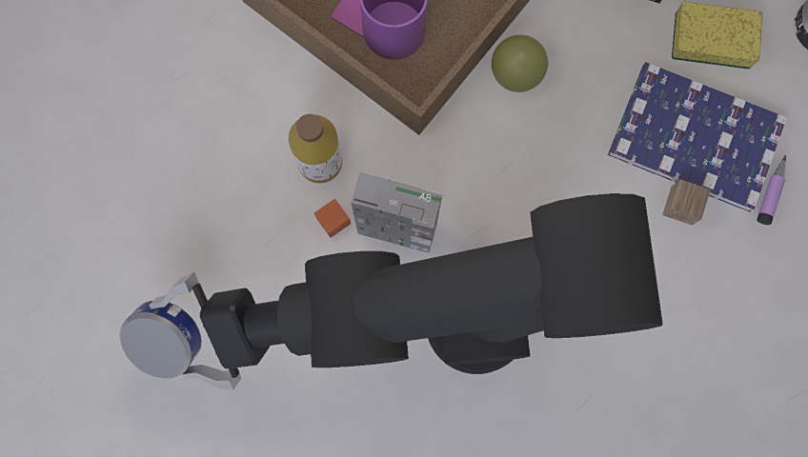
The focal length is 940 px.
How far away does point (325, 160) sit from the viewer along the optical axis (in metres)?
1.116

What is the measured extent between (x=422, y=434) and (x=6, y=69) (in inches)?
28.37

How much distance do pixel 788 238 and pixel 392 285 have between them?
0.597m

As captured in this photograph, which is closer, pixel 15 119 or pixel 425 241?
pixel 425 241

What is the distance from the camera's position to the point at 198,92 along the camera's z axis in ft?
4.042

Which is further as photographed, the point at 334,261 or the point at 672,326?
the point at 672,326

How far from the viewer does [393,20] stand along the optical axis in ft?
4.076

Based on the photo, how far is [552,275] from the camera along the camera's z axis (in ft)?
2.477

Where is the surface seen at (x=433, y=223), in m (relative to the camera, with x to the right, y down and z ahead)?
(0.032, -0.006, 1.019)

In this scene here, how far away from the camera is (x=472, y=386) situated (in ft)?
3.802

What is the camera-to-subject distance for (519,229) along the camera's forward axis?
3.931 feet

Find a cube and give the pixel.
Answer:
(686, 202)

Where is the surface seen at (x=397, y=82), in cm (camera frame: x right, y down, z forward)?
(-0.8, -19.2, 123.3)

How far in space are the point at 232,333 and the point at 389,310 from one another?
0.638 ft

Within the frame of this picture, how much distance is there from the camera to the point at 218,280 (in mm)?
1183

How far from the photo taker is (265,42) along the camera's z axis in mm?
1246

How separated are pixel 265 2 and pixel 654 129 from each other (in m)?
0.522

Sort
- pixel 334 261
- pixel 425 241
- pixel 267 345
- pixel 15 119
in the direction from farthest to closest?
pixel 15 119, pixel 425 241, pixel 267 345, pixel 334 261

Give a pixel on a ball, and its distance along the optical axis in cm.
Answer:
[519,63], 116.8 cm
